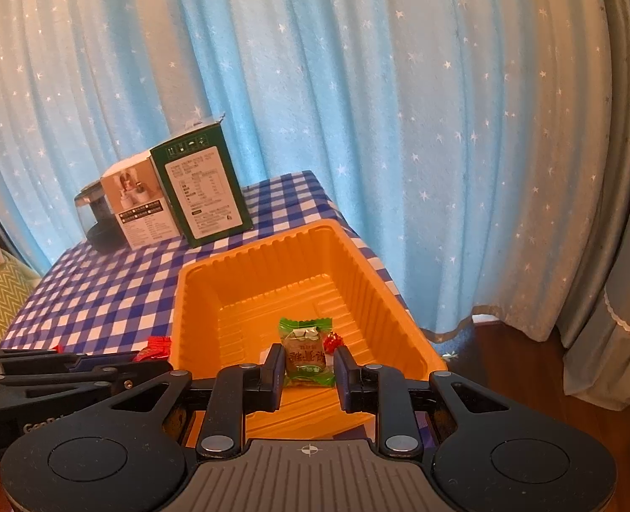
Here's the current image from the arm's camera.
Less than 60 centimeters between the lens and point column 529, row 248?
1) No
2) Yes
1
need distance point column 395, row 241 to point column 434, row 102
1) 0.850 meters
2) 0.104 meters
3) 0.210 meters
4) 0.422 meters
4
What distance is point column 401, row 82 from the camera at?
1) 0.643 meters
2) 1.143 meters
1
